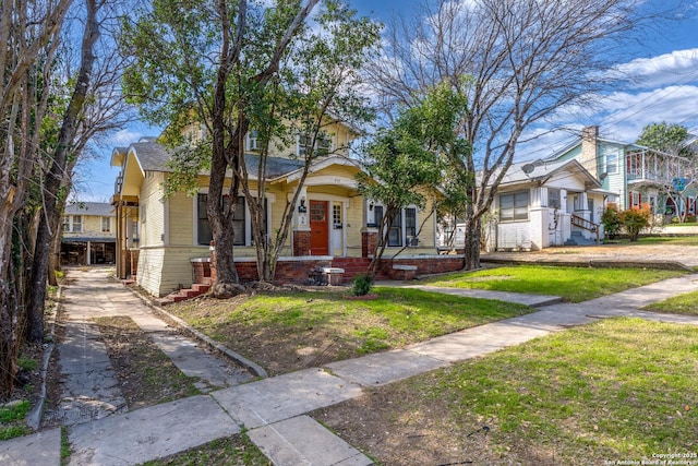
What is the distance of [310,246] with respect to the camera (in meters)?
14.1

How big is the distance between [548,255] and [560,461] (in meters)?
15.6

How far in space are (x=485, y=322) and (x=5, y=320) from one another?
669 cm

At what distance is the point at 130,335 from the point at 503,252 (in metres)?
18.4

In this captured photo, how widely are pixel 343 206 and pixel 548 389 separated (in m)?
12.2

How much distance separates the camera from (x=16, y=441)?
3422 mm

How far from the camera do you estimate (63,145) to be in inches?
252

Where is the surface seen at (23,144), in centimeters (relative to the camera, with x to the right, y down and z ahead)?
(-336, -91, 416)

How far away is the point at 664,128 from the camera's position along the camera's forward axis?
3334 cm

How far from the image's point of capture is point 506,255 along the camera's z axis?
18266 mm

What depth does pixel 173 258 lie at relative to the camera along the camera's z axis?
12422 mm

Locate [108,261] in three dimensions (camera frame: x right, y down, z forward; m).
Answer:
(-23.00, 2.71, 38.53)

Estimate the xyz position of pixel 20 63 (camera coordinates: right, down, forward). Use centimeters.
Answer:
(-310, -160, 380)

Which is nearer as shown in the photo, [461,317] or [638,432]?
[638,432]

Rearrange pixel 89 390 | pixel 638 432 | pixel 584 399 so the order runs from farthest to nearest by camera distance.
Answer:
pixel 89 390, pixel 584 399, pixel 638 432

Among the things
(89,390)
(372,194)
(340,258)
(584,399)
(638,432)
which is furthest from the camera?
(340,258)

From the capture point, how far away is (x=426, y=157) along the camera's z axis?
8.07 m

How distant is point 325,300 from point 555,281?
6.81m

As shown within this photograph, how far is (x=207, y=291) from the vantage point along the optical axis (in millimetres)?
10789

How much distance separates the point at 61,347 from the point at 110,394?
111 inches

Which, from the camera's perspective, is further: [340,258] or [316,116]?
[340,258]

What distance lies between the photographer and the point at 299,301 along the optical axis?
8.62 metres

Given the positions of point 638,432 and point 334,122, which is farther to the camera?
point 334,122
